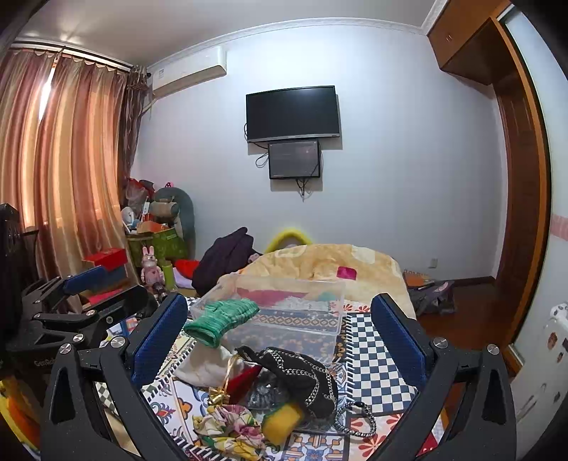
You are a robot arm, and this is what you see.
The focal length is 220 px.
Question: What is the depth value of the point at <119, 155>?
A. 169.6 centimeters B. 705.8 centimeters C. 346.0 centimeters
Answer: A

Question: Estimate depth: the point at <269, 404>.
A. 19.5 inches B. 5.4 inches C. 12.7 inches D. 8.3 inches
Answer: D

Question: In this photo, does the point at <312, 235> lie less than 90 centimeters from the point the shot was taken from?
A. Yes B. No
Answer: B

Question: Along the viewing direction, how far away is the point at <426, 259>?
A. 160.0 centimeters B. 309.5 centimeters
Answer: A

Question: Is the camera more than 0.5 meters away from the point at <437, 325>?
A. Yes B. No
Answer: A

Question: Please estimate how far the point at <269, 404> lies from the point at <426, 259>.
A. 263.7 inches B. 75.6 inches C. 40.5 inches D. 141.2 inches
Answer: B

